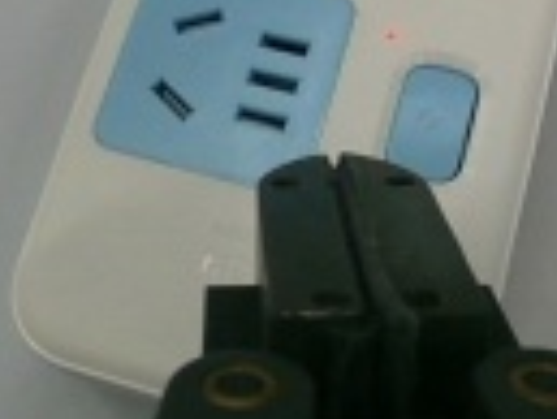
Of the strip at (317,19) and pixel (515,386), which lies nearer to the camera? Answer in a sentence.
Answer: In the comparison between the strip at (317,19) and pixel (515,386), the closer to the camera is pixel (515,386).
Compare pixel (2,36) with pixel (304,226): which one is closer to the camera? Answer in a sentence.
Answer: Looking at pixel (2,36) and pixel (304,226), what sits nearer the lens is pixel (304,226).
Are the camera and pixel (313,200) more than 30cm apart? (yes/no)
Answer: no
